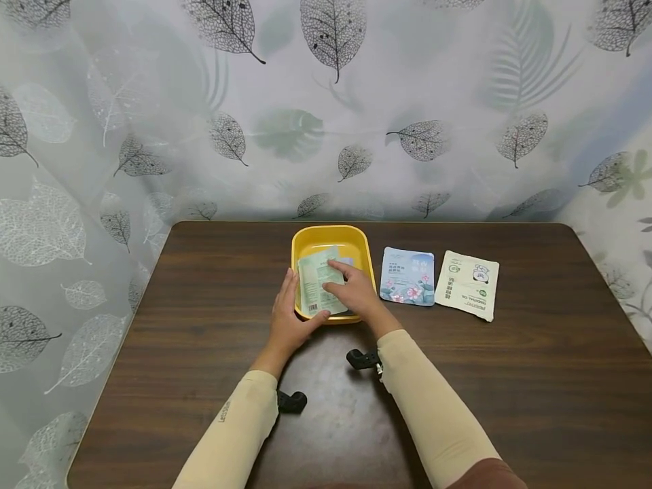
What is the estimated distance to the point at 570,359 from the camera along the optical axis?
0.58m

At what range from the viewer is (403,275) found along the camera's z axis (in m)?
0.71

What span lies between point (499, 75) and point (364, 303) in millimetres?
491

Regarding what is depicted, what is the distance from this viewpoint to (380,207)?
83.4cm

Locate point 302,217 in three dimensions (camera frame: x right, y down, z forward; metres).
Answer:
(-0.065, -0.082, 0.890)

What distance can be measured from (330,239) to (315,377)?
305 mm

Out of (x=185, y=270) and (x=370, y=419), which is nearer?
(x=370, y=419)

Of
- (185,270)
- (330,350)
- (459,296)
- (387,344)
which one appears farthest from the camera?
(185,270)

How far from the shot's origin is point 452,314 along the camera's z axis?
66.0 cm

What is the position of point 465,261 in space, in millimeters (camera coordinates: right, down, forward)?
(315, 44, 733)

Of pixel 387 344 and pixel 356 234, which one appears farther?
pixel 356 234

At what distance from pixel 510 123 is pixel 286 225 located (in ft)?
1.88

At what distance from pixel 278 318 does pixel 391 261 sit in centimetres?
30.1

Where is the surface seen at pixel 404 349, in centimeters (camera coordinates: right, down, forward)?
(11.7, 17.4, 47.8)

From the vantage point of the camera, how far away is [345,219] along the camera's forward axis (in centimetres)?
88.8

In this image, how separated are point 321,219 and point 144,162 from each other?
447mm

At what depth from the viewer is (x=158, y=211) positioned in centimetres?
75.8

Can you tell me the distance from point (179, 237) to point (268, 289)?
0.974 feet

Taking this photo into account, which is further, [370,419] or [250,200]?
[250,200]

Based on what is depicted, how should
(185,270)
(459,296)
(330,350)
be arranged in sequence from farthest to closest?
1. (185,270)
2. (459,296)
3. (330,350)

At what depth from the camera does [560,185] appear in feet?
2.52

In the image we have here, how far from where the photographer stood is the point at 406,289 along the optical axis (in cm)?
69.2

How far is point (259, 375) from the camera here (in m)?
0.51
